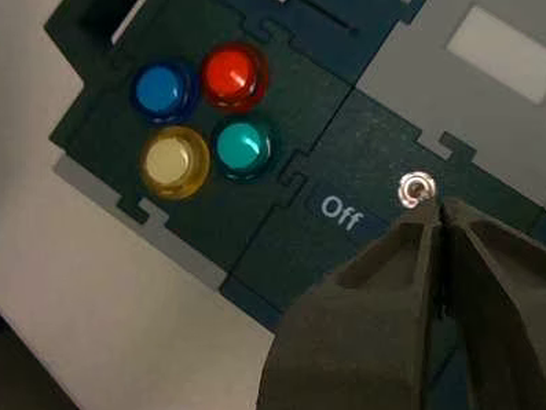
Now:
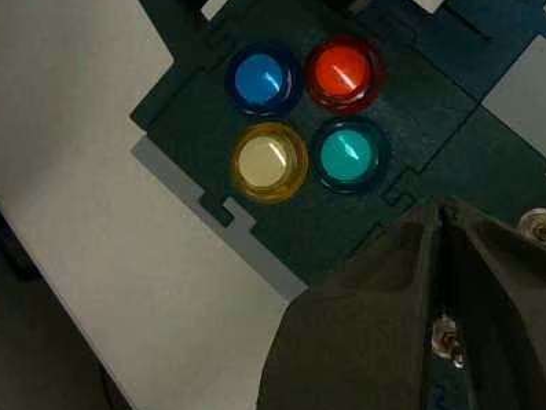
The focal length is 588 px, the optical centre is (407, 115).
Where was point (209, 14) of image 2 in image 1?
[115, 40]
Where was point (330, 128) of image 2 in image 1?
[224, 124]
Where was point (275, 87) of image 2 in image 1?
[174, 94]
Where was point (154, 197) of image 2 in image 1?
[93, 219]
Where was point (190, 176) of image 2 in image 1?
[107, 184]
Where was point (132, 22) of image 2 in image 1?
[59, 62]
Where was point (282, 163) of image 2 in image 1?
[185, 160]
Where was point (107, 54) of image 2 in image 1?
[38, 94]
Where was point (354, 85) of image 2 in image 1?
[243, 85]
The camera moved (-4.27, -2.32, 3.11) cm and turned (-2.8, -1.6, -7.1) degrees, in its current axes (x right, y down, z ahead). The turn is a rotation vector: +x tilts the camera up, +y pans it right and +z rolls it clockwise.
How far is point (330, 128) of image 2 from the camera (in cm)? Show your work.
Match in image 1: (224, 124)
Lens distortion: small
Without the rotation = (224, 124) rotated by (2.8, 1.6, 7.1) degrees = (244, 74)
Shift in x = 244 − 330 = -86 px
Pixels from centre = 244 − 407 = -163 px
Depth = (focal length × move right − pixels from centre × move ahead) / shift = (588 × (-4.27) − (-163) × 3.11) / (-86) = (-2510.76 − (-506.93)) / (-86) = -2003.83 / (-86) = 23.3 cm
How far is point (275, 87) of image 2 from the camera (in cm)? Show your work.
Match in image 1: (174, 94)
Lens distortion: small
Without the rotation = (174, 94) rotated by (2.8, 1.6, 7.1) degrees = (198, 38)
Shift in x = 198 − 275 = -77 px
Pixels from centre = 198 − 407 = -209 px
Depth = (focal length × move right − pixels from centre × move ahead) / shift = (588 × (-4.27) − (-209) × 3.11) / (-77) = (-2510.76 − (-649.99)) / (-77) = -1860.77 / (-77) = 24.2 cm
